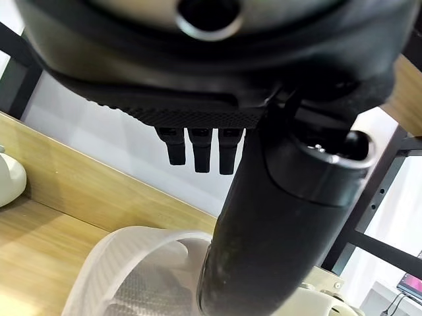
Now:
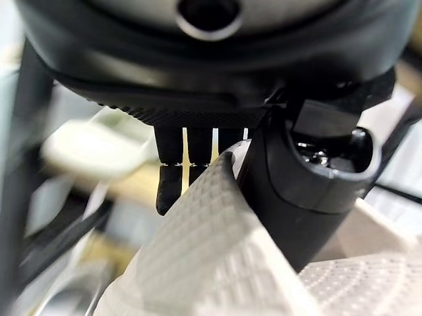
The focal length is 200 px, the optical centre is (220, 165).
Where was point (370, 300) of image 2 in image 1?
out of view
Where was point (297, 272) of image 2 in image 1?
out of view
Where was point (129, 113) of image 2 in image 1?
on the gripper
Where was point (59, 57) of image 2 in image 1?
on the gripper
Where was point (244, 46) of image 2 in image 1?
on the gripper
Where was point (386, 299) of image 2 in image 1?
out of view
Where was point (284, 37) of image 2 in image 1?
on the gripper
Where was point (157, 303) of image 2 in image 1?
out of view
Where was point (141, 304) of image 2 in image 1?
out of view
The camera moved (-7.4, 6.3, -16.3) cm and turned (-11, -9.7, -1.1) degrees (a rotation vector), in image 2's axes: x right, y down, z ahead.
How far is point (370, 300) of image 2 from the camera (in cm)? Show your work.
Match in image 1: out of view, so can't triangulate
Estimated depth ≈ 6.7 cm
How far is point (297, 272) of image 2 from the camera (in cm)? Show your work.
Match in image 1: out of view, so can't triangulate
Estimated depth ≈ 7.5 cm
